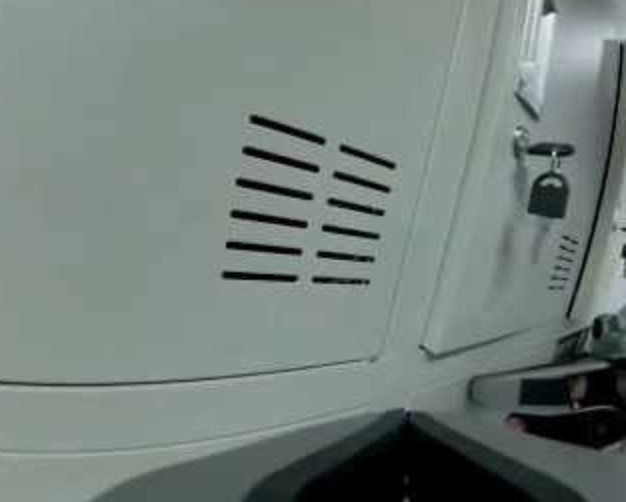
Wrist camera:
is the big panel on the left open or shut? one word Shut
distance camera the surface at 309,173 117 millimeters from the camera.
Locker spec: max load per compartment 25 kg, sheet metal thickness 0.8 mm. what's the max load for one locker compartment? 25 kg
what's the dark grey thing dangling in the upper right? It's a key with a dark plastic head.
the depth at the surface at 567,261? I'd estimate 251 millimeters.
Do you think the vented door at 313,225 or the surface at 151,225 is closer to the camera? I'd say the surface at 151,225.
Could you figure out which of the surface at 307,345 and the surface at 523,177 is farther away? The surface at 523,177 sits farther back.
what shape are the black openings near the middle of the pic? They're long, thin slots with rounded ends.
